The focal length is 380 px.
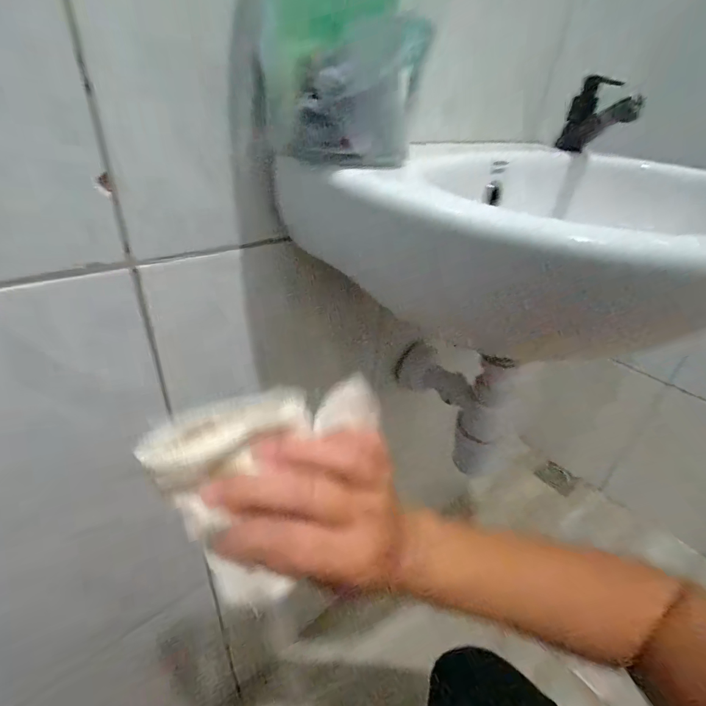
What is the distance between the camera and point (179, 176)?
9.77 inches

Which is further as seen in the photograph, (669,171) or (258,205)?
(669,171)

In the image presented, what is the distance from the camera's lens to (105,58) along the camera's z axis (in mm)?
201

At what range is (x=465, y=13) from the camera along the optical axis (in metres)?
0.529

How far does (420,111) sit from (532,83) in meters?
0.198

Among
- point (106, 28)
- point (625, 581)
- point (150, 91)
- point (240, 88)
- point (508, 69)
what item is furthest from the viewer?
point (508, 69)

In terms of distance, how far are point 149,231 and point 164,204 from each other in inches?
0.81

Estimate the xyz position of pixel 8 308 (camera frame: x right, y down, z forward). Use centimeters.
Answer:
(-20.3, -2.6, 22.6)

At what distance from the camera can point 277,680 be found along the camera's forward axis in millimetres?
668

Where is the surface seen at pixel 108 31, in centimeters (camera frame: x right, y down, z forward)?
(-12.5, -16.5, 19.7)

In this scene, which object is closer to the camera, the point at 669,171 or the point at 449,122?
the point at 669,171

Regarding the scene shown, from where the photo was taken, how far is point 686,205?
0.346m

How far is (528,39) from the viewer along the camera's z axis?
0.478 m

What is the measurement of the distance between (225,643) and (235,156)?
77.2 cm

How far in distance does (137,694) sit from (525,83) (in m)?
1.032

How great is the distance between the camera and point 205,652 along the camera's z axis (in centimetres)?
65.2

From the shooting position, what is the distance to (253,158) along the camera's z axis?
0.269 m

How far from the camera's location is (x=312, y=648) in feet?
2.297

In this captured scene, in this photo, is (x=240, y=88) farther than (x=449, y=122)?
No

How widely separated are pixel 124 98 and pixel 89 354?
16.2 centimetres

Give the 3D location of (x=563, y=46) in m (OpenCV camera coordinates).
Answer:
(0.243, -0.355, 0.444)

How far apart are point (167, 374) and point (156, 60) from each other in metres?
0.204

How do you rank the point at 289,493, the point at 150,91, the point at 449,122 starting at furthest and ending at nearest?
1. the point at 449,122
2. the point at 150,91
3. the point at 289,493
